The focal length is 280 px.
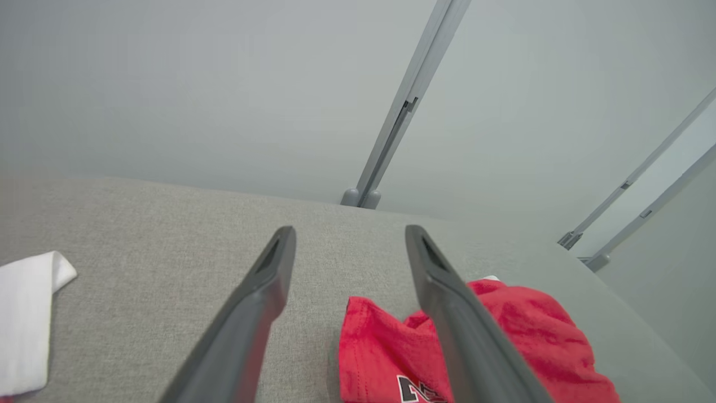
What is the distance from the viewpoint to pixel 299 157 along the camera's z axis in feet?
2.063

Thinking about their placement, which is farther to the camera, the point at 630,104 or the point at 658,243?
the point at 658,243

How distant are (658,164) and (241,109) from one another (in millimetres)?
1361

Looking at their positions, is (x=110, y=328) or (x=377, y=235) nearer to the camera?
(x=110, y=328)

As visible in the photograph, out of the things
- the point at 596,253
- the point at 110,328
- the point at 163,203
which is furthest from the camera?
the point at 596,253

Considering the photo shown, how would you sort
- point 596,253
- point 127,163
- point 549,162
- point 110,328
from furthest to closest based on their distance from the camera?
point 596,253
point 549,162
point 127,163
point 110,328

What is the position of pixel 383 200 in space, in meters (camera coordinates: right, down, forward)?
(0.075, -0.003, 0.811)

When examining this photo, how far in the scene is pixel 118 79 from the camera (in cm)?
43.2

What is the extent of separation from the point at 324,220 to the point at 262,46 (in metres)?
0.328

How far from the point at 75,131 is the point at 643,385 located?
946 millimetres

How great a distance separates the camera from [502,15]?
56.1 centimetres

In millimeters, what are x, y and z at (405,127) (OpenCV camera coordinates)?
(115, -180, 673)

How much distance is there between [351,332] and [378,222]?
0.773ft

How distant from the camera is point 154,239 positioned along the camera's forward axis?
0.260 m

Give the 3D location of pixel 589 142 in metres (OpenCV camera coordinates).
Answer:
(0.724, -0.184, 0.846)

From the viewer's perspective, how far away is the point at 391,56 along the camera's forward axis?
1.798 feet

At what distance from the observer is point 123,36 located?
1.309 feet

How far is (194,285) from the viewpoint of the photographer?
0.770 ft

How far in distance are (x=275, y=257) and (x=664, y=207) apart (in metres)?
1.342

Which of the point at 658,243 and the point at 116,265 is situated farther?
the point at 658,243

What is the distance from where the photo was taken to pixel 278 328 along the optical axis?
0.230 metres

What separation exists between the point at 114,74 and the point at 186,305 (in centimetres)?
43.9

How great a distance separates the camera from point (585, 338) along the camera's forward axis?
24.2 centimetres
